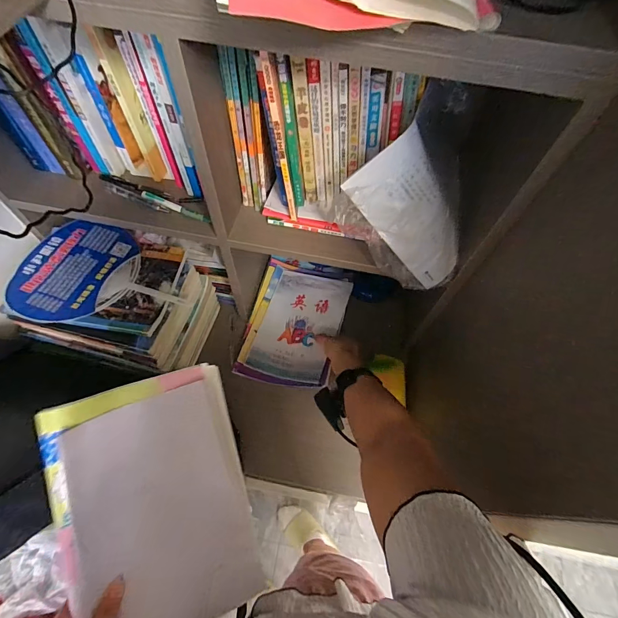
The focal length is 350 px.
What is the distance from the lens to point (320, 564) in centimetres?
60.6

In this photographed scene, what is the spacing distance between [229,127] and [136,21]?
16.3 centimetres

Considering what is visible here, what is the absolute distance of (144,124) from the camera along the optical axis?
53.3 centimetres

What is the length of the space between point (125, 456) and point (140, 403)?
62mm

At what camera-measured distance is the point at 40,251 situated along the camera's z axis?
0.63m

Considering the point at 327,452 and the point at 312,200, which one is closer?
the point at 312,200

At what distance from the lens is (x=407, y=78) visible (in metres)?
0.41

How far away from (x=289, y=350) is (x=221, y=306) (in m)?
0.20

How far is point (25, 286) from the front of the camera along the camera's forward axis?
1.960 feet

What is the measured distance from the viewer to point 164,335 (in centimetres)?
61.2

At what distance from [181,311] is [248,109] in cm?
36.4

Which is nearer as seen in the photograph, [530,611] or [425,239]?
[530,611]

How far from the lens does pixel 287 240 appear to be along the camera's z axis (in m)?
0.64

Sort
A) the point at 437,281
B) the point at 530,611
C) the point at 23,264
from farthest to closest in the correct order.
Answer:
the point at 23,264, the point at 437,281, the point at 530,611

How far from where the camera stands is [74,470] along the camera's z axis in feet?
1.26

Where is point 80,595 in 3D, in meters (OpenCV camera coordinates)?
(-0.244, 0.306, 0.373)

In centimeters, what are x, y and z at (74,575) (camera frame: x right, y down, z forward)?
(-25.2, 28.6, 37.5)

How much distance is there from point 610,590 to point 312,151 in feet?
6.21

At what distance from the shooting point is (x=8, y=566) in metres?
0.54

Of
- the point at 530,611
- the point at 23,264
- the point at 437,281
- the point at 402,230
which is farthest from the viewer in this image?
the point at 23,264

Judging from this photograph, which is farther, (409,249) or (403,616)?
(409,249)

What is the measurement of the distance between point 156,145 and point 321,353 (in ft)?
1.58

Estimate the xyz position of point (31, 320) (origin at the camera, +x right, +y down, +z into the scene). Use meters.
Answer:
(-0.454, 0.018, 0.571)
